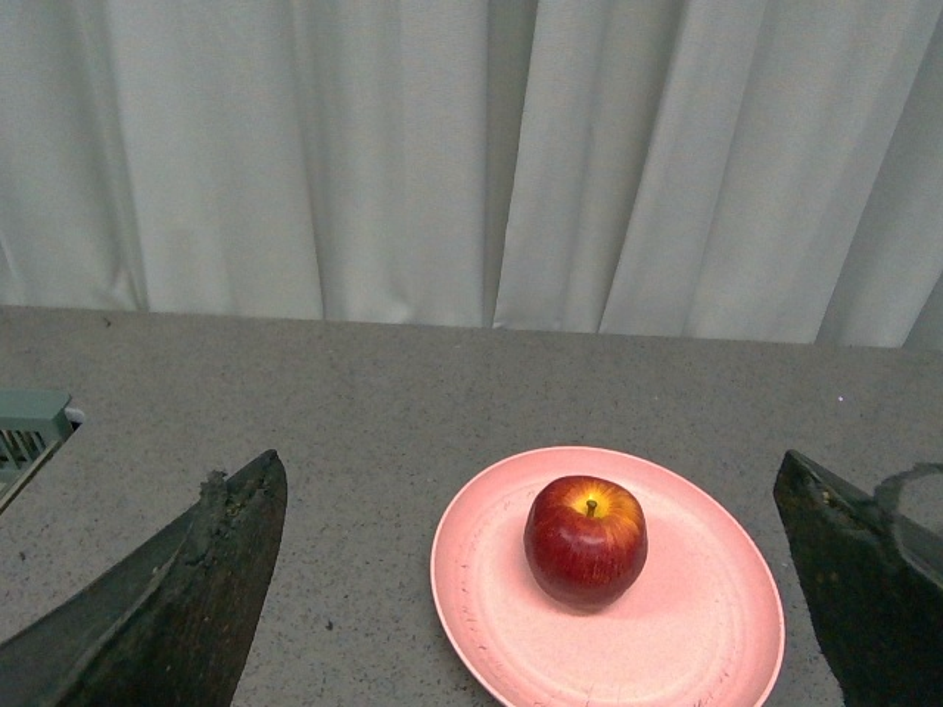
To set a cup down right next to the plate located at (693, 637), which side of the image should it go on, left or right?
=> Right.
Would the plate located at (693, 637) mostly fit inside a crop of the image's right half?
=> Yes.
